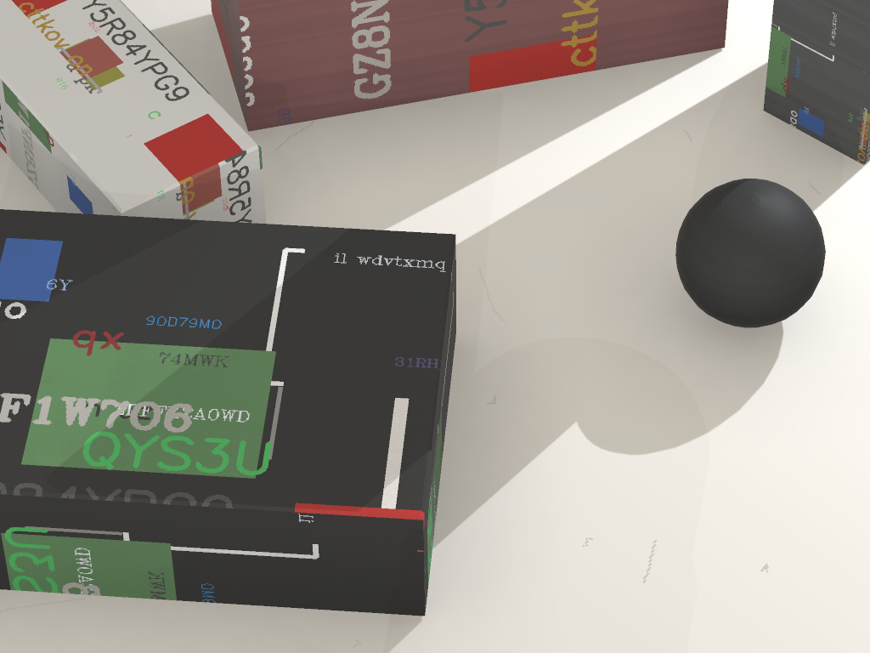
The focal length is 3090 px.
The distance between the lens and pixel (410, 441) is 81.2 centimetres.
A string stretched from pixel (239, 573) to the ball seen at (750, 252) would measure 17.1 centimetres.
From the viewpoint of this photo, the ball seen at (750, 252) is 86.5 centimetres away.
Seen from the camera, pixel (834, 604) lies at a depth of 82.7 centimetres.
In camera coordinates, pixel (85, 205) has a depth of 90.5 centimetres.
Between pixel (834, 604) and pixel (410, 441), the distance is 12.3 centimetres.
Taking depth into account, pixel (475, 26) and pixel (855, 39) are 11.7 centimetres apart.
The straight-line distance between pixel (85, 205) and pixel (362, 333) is 11.2 centimetres.
